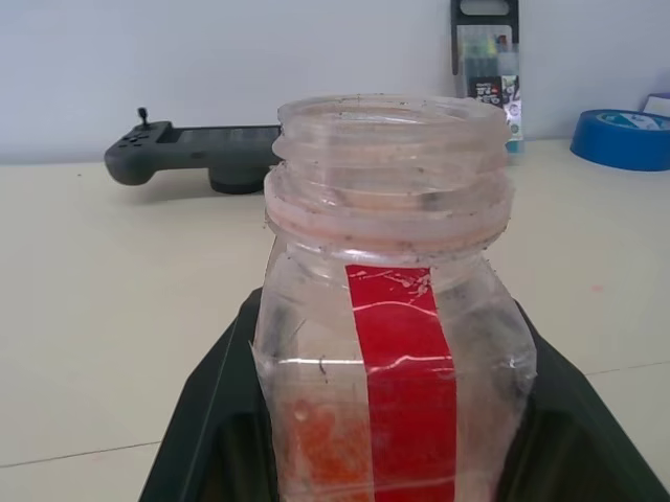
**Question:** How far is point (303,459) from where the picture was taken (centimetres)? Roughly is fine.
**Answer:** 6 centimetres.

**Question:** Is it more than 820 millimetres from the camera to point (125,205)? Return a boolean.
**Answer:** False

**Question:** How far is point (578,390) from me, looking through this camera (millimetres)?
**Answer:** 65 millimetres.

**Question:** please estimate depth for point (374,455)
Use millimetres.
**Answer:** 60 millimetres.

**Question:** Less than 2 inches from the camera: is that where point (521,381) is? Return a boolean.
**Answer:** False

